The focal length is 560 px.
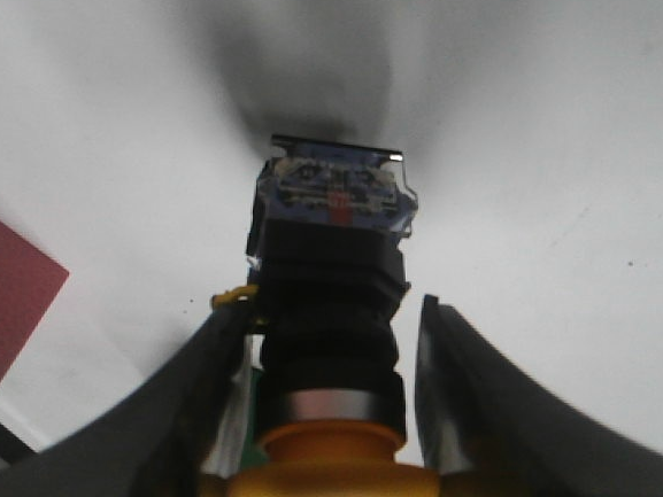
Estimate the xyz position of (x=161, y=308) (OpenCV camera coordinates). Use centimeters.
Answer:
(-6.2, 2.2, 20.9)

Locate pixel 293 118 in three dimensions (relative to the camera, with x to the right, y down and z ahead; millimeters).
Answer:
(-10, -33, 141)

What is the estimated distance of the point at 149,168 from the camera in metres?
0.161

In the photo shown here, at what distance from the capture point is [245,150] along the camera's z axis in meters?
0.151

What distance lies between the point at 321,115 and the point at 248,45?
0.079ft

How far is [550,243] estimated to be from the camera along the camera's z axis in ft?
0.518

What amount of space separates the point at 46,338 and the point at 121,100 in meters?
0.133

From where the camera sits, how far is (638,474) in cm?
6.3

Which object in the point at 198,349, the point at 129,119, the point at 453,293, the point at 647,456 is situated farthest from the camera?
the point at 453,293

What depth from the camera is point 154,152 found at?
15.6cm

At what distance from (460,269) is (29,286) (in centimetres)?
14.0

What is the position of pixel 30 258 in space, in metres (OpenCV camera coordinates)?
(-0.102, 0.003, 0.193)

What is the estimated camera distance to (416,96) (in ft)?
0.431

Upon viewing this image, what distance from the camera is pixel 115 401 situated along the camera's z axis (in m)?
0.267

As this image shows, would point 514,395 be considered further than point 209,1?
No

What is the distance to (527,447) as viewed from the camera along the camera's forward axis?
6.8cm

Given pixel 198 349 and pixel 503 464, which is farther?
pixel 198 349

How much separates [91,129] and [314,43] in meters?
0.069

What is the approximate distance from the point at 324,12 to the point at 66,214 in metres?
0.110

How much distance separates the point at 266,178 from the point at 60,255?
0.112m

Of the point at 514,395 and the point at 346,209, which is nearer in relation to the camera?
the point at 514,395

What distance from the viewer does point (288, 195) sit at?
114 mm

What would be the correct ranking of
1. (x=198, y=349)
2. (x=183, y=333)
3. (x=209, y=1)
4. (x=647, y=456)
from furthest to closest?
(x=183, y=333), (x=209, y=1), (x=198, y=349), (x=647, y=456)
